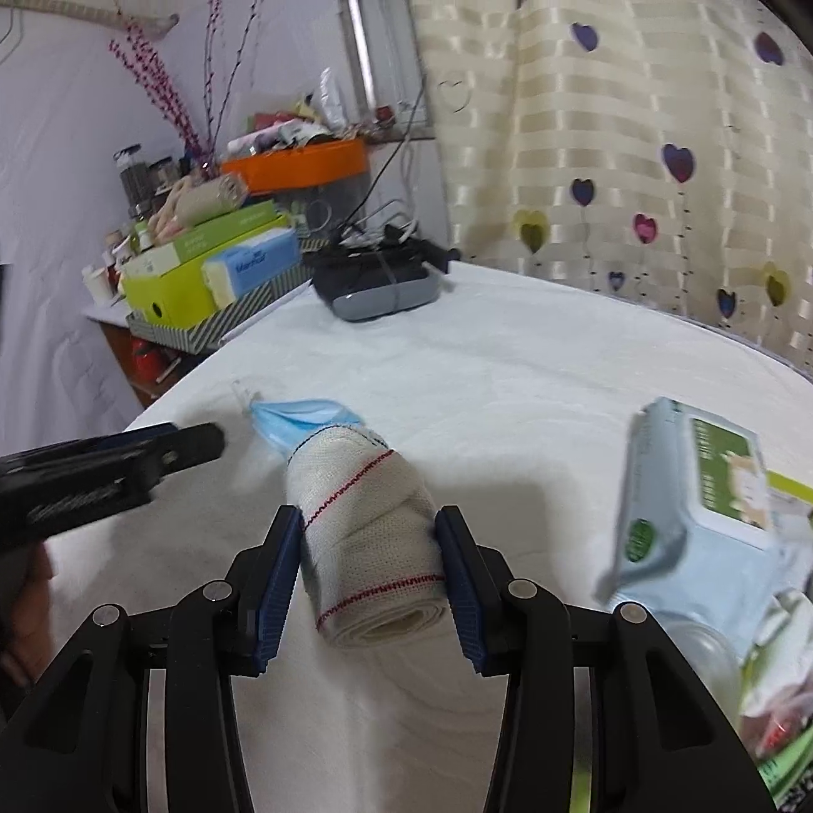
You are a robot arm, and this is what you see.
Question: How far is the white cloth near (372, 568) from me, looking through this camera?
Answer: 9.9cm

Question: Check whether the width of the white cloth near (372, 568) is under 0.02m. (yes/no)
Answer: no

